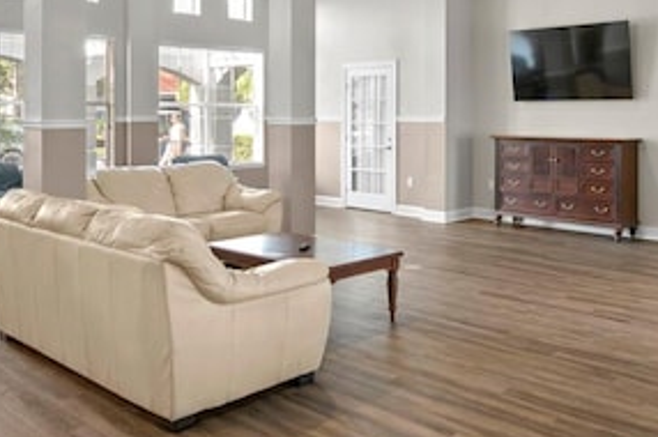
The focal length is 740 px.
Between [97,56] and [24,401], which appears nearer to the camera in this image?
[24,401]

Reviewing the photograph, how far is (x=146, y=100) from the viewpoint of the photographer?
9366mm

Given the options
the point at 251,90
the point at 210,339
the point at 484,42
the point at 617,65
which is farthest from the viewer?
the point at 251,90

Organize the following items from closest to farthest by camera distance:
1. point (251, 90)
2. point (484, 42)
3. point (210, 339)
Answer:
point (210, 339)
point (484, 42)
point (251, 90)

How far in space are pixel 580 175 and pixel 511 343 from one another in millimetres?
3889

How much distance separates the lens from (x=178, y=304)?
126 inches

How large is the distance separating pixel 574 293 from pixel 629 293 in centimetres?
41

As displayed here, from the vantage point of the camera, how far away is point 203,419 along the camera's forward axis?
11.3ft

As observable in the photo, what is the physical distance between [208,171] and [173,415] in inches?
154

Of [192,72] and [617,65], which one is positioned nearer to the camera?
[617,65]

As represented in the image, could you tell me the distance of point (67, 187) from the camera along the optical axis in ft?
18.5

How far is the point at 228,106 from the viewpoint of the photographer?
413 inches

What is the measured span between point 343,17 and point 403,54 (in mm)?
1312

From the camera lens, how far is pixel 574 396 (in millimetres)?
3547

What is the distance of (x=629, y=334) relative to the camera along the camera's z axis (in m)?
4.43

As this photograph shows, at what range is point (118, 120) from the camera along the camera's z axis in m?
9.27

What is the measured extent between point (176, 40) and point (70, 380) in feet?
21.3

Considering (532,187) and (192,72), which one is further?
(192,72)

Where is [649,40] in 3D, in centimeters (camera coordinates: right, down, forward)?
(339, -187, 727)

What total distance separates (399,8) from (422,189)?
2.39 metres

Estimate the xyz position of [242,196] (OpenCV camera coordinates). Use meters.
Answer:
(-0.75, -0.22, 6.78)

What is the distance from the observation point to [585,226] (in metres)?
7.91

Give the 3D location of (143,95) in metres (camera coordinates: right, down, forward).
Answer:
(-2.27, -1.57, 9.35)
